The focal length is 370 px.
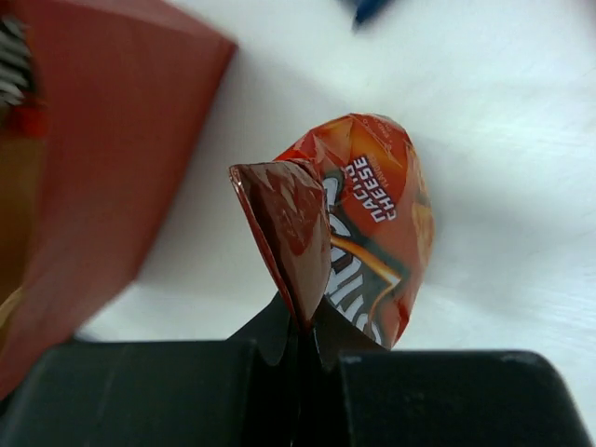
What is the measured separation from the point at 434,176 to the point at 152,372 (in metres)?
0.289

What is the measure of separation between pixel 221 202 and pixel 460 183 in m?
0.236

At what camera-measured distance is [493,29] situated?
26.1cm

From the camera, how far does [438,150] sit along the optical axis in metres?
0.288

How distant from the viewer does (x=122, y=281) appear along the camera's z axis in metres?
0.423

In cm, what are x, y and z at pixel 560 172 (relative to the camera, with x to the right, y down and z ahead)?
(17.9, -4.0, 25.4)

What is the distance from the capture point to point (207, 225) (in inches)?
15.88

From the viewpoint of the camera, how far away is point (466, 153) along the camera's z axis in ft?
0.916

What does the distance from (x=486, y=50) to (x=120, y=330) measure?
1.713 feet

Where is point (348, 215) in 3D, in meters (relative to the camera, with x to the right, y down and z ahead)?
(0.020, -0.006, 0.167)

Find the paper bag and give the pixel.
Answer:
(103, 140)

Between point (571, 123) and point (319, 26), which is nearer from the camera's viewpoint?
point (571, 123)

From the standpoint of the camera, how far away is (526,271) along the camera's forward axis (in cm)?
27.1

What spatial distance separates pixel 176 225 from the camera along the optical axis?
1.390ft

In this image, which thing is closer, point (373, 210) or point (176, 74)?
point (373, 210)

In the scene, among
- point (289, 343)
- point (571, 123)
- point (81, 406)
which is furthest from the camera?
point (571, 123)

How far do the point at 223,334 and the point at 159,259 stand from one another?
0.122 metres

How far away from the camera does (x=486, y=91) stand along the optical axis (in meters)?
0.268
